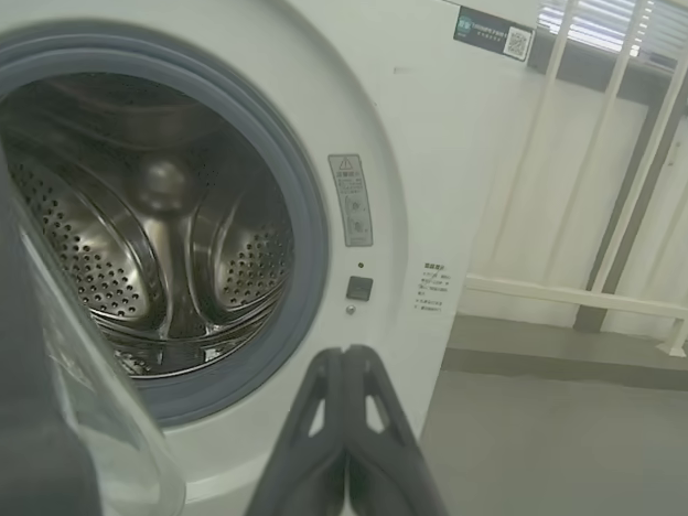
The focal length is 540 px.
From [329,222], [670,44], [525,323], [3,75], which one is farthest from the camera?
[525,323]

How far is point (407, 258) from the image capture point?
1.486 ft

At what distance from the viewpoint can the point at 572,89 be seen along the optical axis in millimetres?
1337

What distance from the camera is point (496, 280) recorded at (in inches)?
58.21

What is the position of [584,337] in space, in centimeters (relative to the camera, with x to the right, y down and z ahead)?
(70.1, 23.5, 157.7)

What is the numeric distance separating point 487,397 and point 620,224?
2.030ft

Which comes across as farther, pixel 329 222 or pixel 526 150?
pixel 526 150

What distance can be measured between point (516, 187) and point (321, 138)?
1.092m

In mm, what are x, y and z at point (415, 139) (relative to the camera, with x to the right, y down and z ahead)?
(54, -90, 418)

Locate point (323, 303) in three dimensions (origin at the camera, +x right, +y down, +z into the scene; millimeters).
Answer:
(-18, 40, 470)

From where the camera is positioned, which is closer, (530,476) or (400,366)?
(400,366)

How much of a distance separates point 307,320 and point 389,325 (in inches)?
2.84

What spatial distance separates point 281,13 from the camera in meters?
0.375

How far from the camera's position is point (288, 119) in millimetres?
407

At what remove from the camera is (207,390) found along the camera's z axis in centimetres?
48.1

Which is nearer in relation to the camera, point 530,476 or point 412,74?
point 412,74

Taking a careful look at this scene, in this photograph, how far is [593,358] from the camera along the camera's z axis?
4.754 ft

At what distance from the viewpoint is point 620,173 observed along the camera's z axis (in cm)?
143.0

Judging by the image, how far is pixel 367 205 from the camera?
1.455 ft

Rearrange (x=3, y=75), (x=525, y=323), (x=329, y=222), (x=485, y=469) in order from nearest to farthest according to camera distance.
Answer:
(x=3, y=75) → (x=329, y=222) → (x=485, y=469) → (x=525, y=323)

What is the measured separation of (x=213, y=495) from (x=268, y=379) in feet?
0.400

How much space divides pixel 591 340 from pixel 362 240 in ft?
4.400

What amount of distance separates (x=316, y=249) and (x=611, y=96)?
1135mm
